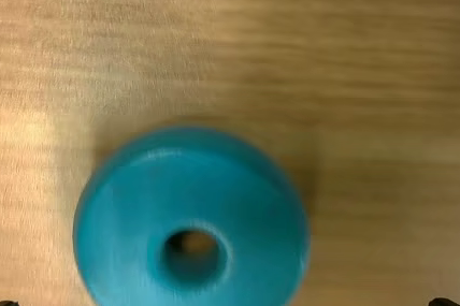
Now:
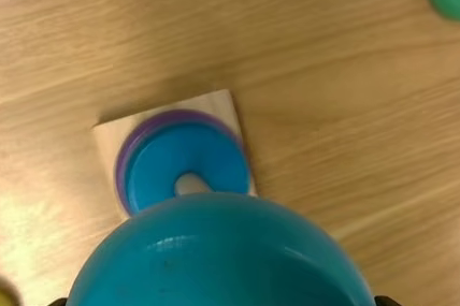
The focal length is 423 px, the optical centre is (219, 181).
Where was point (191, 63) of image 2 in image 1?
out of view
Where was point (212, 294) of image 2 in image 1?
moved
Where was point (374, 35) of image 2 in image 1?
out of view
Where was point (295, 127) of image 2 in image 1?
out of view
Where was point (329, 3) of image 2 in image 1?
out of view
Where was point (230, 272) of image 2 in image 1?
moved
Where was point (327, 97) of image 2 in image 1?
out of view
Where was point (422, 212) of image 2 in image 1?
out of view
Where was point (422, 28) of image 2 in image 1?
out of view
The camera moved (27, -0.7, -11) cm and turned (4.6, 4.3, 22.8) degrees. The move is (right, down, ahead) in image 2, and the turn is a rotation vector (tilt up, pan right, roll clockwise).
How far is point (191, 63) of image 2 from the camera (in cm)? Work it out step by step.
In image 1: out of view, so can't triangulate
Depth ≈ 26.3 cm
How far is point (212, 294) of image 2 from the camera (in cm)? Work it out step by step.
In image 1: it moved, so can't triangulate
Depth ≈ 7.0 cm
